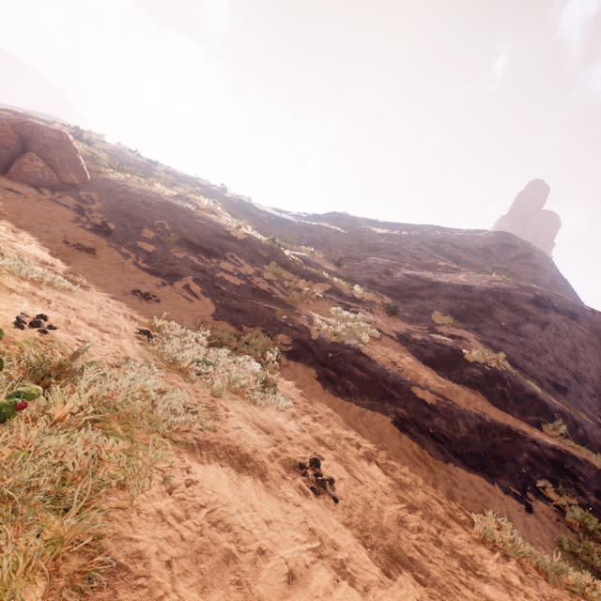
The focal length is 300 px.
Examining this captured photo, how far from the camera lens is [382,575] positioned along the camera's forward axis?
101 inches

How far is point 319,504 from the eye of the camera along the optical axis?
3.05 m

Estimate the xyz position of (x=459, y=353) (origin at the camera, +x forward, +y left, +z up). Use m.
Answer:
(10.21, -5.41, -1.80)

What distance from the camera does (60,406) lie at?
2365 millimetres

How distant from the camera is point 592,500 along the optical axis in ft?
20.1

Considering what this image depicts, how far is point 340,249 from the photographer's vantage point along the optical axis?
24188 millimetres

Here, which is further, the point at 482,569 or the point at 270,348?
the point at 270,348

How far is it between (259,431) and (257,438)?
22 cm

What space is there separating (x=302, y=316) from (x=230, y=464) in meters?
6.37

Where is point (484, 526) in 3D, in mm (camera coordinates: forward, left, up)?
(4180, -2554, -3141)

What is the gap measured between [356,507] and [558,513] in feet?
16.9

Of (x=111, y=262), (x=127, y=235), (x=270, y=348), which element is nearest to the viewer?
(x=270, y=348)

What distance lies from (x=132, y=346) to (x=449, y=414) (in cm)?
670

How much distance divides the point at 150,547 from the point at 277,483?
1.47m

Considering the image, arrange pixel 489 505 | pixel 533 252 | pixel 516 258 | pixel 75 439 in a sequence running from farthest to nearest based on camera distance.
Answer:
pixel 533 252 → pixel 516 258 → pixel 489 505 → pixel 75 439

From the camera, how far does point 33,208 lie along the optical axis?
29.8 ft

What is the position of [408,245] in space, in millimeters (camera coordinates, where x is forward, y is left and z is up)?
(27266, -9841, 4984)

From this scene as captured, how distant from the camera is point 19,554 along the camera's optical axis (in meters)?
1.34

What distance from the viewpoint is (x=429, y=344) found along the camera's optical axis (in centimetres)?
1053

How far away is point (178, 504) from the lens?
7.02 ft

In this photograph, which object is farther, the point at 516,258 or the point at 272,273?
the point at 516,258

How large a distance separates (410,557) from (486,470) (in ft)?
13.8

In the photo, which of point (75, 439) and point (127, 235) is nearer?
point (75, 439)
